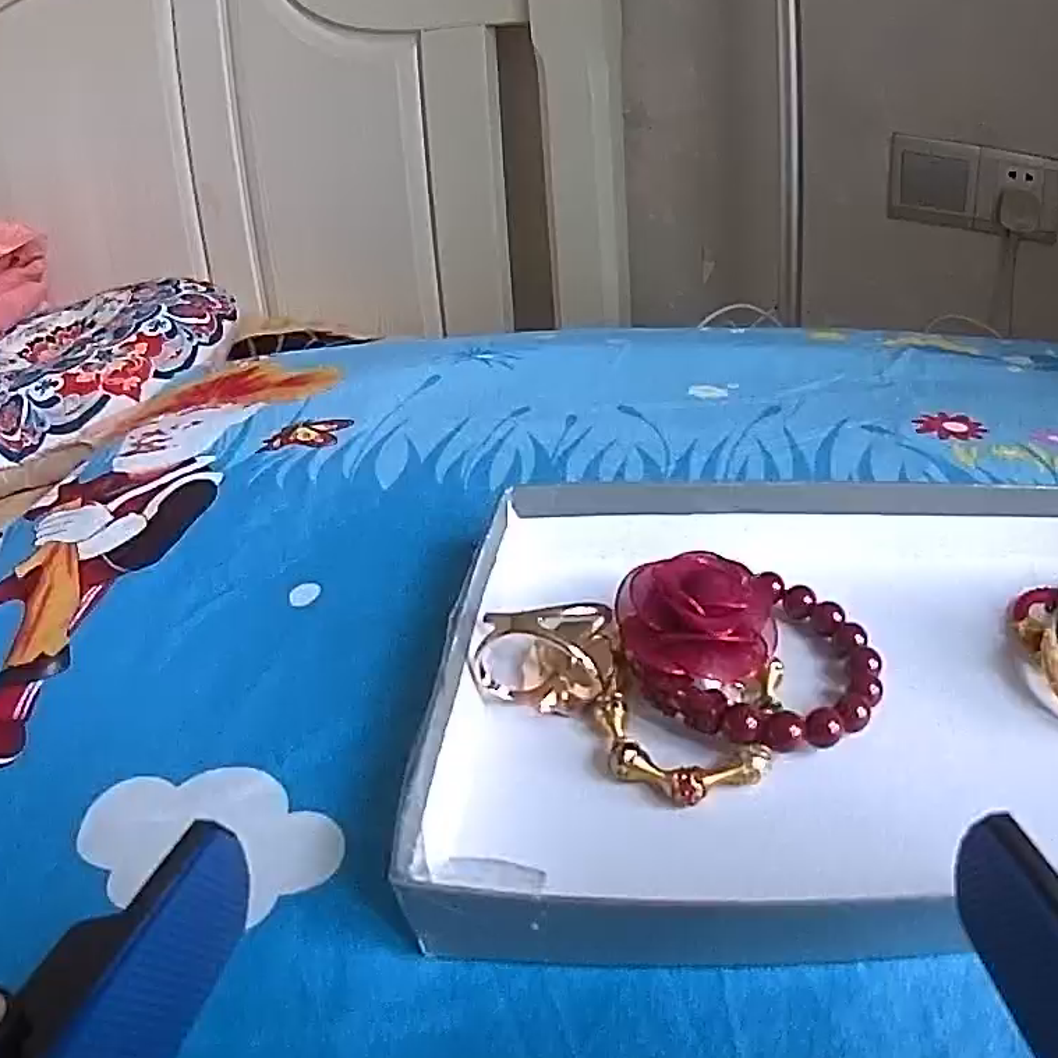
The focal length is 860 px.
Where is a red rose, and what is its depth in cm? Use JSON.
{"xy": [693, 616], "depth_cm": 24.2}
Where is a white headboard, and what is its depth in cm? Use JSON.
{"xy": [159, 69], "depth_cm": 79.1}
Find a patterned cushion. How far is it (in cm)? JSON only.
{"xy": [13, 414], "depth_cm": 58.2}
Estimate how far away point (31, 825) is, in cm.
22.4
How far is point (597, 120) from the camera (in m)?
0.725
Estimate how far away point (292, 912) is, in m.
0.204
